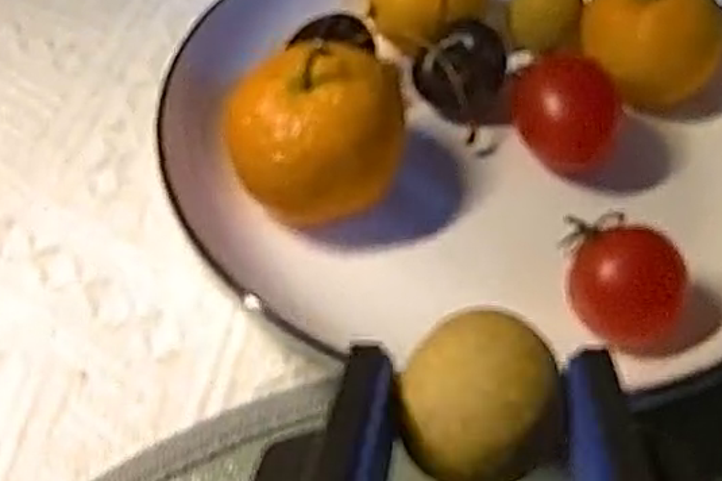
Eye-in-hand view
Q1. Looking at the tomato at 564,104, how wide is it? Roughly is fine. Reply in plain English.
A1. For the tomato at 564,104, the width is 3 cm.

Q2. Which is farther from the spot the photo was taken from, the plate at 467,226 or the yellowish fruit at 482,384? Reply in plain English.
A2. Between the plate at 467,226 and the yellowish fruit at 482,384, the more distant from the lens is the plate.

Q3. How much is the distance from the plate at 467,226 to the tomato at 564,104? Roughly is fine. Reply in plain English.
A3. The distance of the plate at 467,226 from the tomato at 564,104 is about 4 cm.

